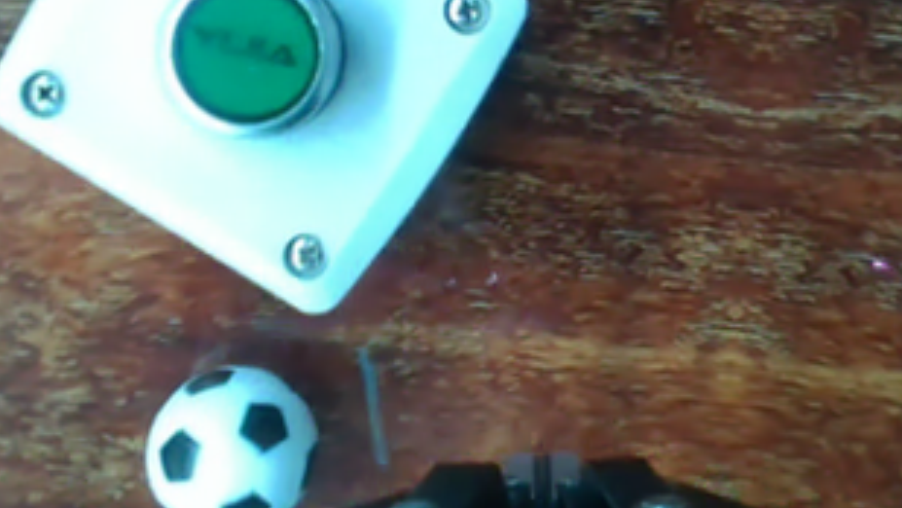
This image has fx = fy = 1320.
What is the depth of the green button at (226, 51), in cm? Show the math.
Physical span ≈ 2.4 cm
Edge pixels: (173, 51), (319, 51)
Span in the image = 319 - 173 = 146 px
Distance from the camera = focal length · physical span / span in the image = 1320 · 2.4 / 146 = 21.7 cm
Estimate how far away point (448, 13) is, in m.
0.232
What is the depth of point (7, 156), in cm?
30.0
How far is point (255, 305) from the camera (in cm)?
30.5
